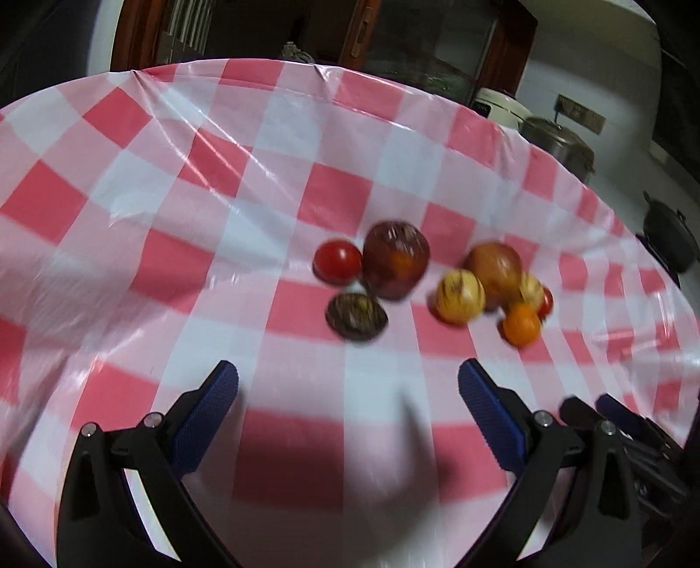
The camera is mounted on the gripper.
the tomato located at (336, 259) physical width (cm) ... 3.9
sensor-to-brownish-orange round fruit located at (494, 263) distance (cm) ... 22.2
